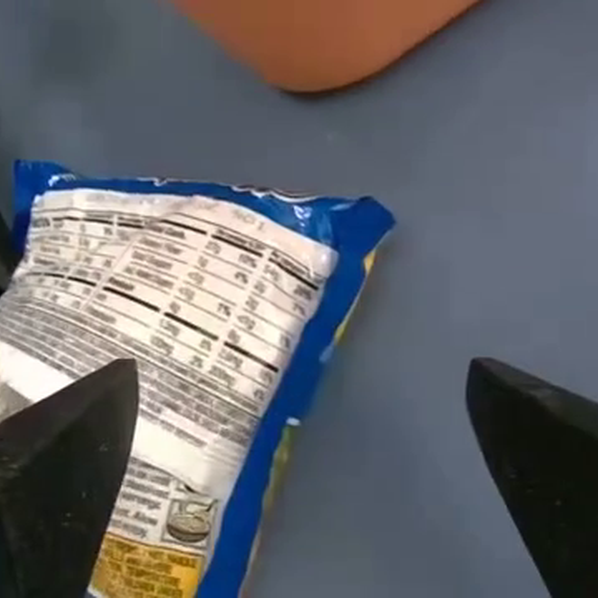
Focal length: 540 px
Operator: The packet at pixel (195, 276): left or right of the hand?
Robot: Left
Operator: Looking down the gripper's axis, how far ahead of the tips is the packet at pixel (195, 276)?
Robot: 1.2 in
